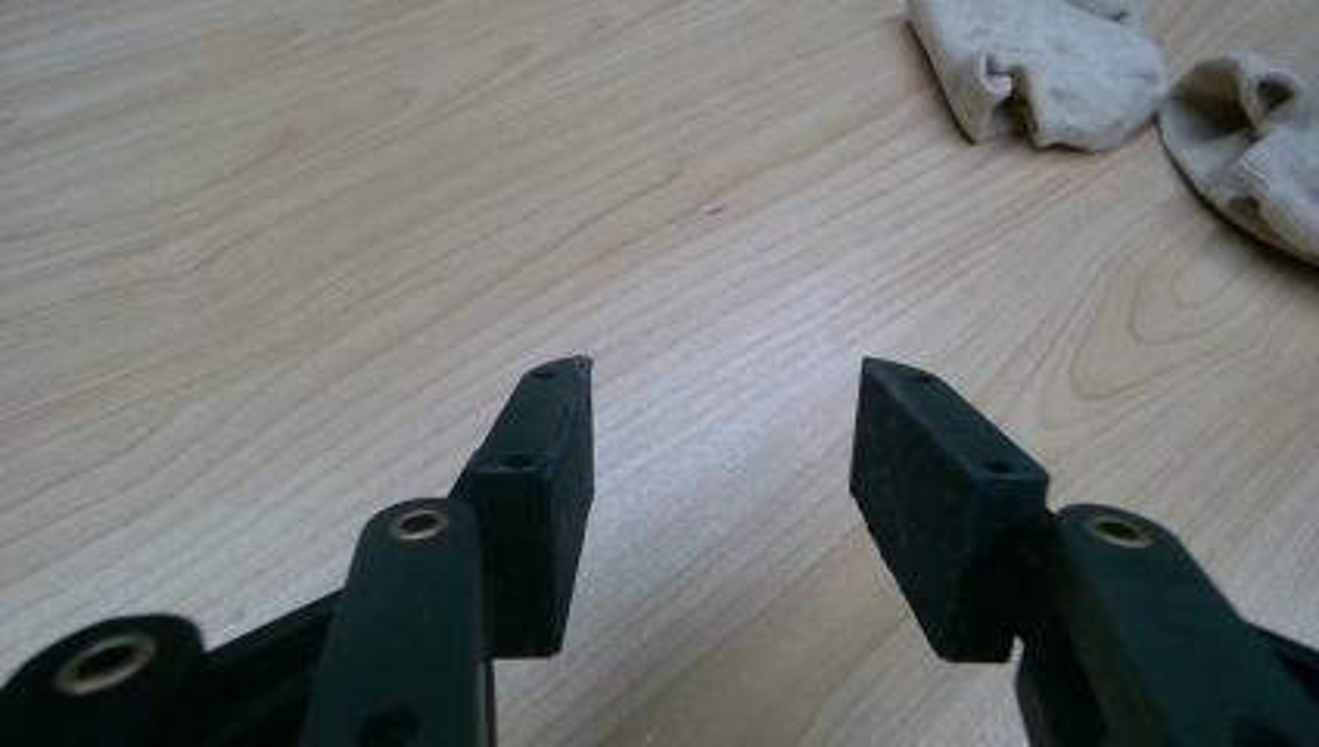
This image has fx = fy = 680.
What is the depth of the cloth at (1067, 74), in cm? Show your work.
Actual size ≈ 8.1 cm
Edges: (937, 74), (1161, 74)
Apparent size = 1161 - 937 = 224 px
Distance from the camera = focal length × actual size / apparent size = 680 × 8.1 / 224 = 24.6 cm
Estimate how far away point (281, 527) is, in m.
0.15
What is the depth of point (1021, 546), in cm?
7.2
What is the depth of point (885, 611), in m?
0.14
